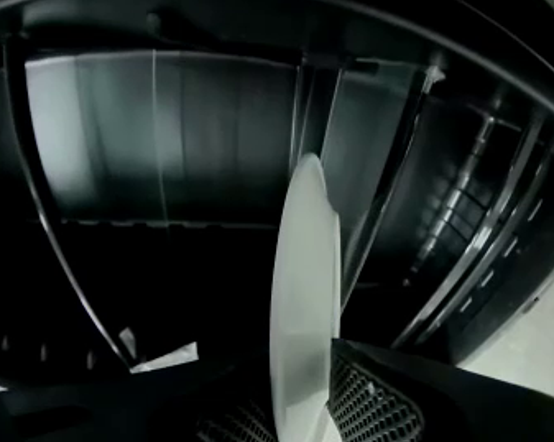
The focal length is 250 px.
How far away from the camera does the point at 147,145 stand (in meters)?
0.339

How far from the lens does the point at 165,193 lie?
0.384 m

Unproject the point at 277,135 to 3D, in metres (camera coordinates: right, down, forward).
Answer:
(-0.002, -0.126, 0.357)

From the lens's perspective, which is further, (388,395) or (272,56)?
(272,56)

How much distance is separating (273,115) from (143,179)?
8.62 inches

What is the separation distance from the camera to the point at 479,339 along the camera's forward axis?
0.753 feet

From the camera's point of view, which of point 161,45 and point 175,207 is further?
point 175,207

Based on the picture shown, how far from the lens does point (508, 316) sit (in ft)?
0.636

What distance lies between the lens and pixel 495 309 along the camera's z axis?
211 mm

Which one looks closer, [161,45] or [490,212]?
[490,212]

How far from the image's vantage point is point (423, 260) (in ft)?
1.088

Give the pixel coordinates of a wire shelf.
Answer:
[485,196]

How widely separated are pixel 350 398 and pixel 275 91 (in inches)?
13.53

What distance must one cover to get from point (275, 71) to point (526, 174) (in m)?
0.312

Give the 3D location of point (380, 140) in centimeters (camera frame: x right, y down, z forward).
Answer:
(10.5, -8.4, 23.6)

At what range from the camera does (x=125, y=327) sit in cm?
25.5

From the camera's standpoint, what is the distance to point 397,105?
0.215 meters

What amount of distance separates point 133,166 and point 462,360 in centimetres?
53.9
